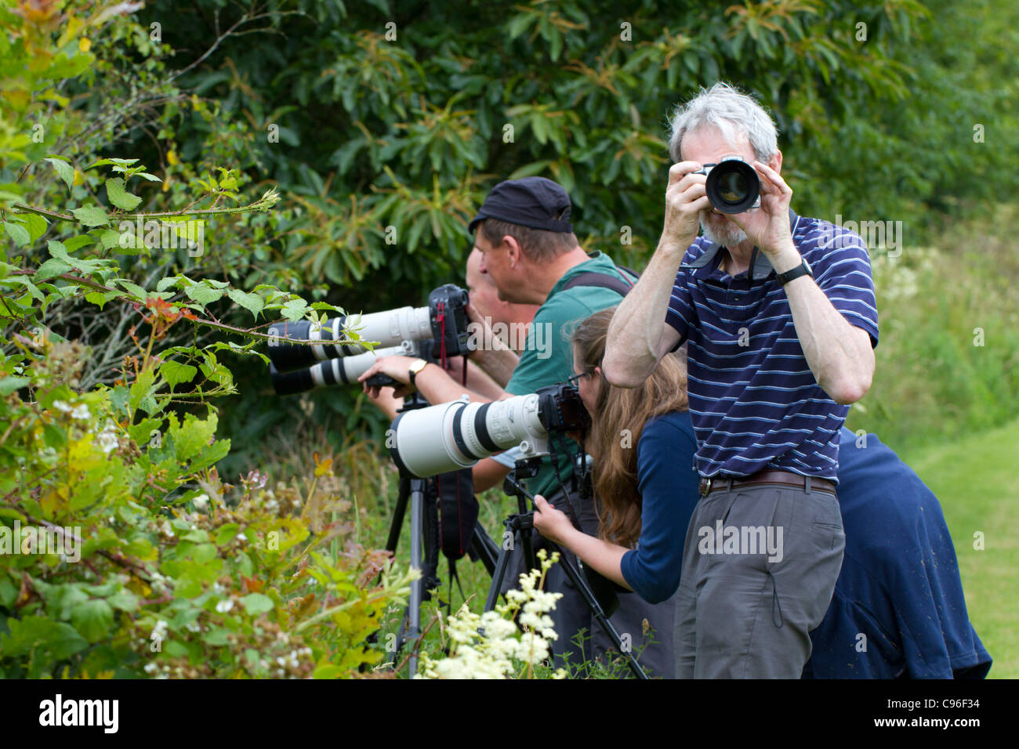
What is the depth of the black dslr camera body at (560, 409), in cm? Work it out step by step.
Edge pixels: (538, 416), (589, 416)
True size ≈ 14.0 cm
Size in the image = 589 - 538 = 51 px
Focal length ≈ 2090 px
Depth = focal length × true size / size in the image = 2090 × 14.0 / 51 = 573.7 cm
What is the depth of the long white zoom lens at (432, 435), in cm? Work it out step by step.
Edge pixels: (463, 402), (399, 473)
True size ≈ 27.4 cm
Size in the image = √((463 - 399)² + (473 - 402)²) = 96 px
Depth = focal length × true size / size in the image = 2090 × 27.4 / 96 = 596.5 cm
